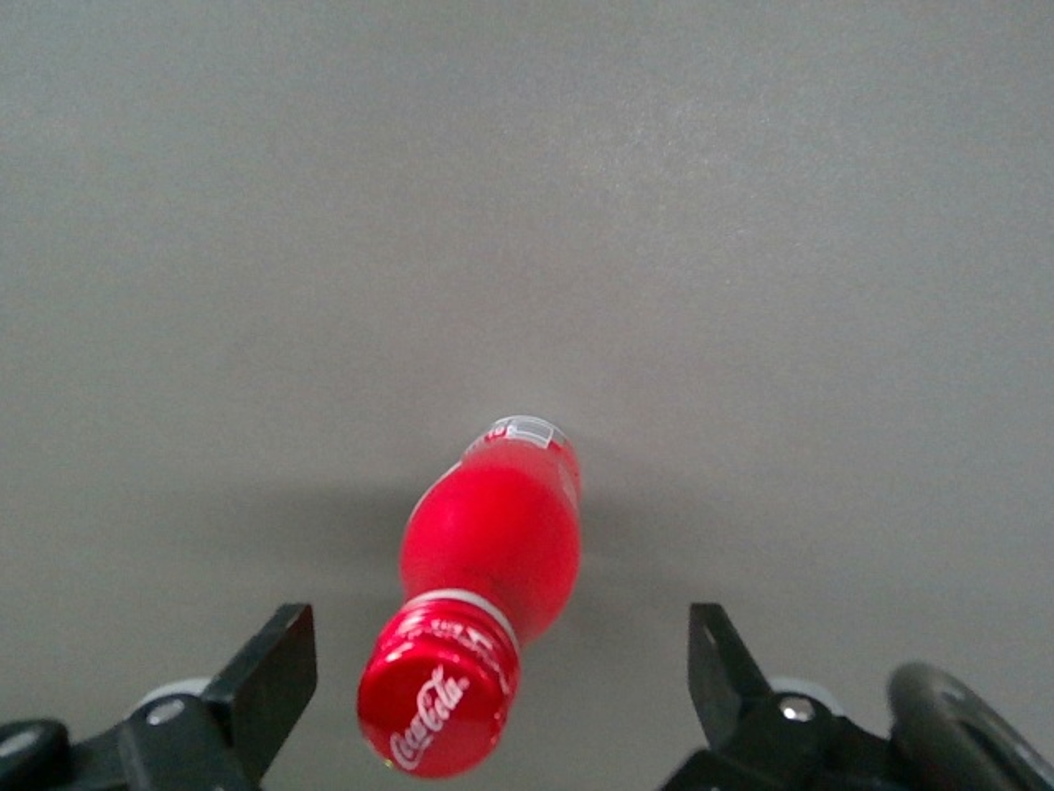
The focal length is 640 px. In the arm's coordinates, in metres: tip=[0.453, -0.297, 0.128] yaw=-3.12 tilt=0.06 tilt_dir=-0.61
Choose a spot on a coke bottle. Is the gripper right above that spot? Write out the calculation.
Coke bottle: pixel (491, 561)
Going straight down, the gripper lands at: (494, 614)
Offset right in the picture ≈ 0.002 m
Offset up in the picture ≈ 0.021 m
Picture right, in the arm's axes = (cos(yaw), sin(yaw)) = (cos(-3.12), sin(-3.12)) = (-1.000, -0.022)
Picture up, in the arm's axes = (-sin(yaw), cos(yaw)) = (0.022, -1.000)
Move = offset right × picture right + offset up × picture up = 0.002 × (-1.000, -0.022) + 0.021 × (0.022, -1.000) = (-0.002, -0.021) m
New position = tip + move = (0.453, -0.297) + (-0.002, -0.021) = (0.451, -0.318) m
Distance to move = √((-0.002)² + (-0.021)²) = 0.021 m
Lined up (within 0.02 m)? 0.021 ≥ 0.02, so no
